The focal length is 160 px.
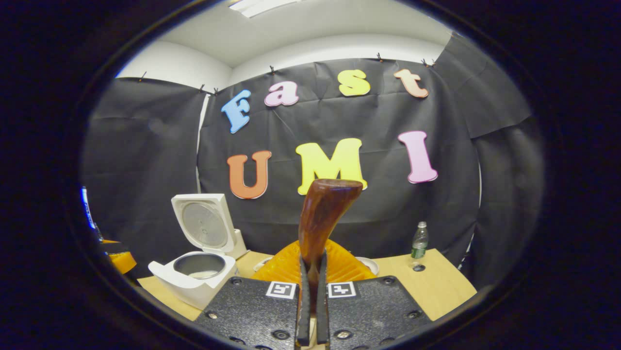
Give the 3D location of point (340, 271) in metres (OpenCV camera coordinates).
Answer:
(0.019, 0.067, 0.081)

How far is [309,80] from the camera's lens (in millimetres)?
803

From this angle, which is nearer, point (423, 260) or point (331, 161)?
point (423, 260)

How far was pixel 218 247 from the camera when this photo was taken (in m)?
0.399

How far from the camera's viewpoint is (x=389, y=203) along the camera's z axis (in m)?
0.681

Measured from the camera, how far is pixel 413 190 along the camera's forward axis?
25.57 inches

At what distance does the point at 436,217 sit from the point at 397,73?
40.38 inches

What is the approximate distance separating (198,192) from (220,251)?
0.687 metres

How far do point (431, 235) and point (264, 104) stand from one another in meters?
1.338

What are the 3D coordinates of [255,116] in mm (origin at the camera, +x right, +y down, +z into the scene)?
(-347, -446, 870)

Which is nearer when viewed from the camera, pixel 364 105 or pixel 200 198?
pixel 200 198

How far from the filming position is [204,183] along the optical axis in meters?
0.866

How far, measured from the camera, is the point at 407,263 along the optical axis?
1.514 ft

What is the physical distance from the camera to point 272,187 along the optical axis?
0.821 metres

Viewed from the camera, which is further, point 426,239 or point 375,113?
point 375,113

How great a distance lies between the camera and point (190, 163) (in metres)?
0.822

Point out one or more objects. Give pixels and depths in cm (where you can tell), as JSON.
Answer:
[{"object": "cooker", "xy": [193, 275]}, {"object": "plastic bottle", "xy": [420, 241], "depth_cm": 41.0}]

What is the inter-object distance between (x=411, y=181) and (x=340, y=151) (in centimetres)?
39.8
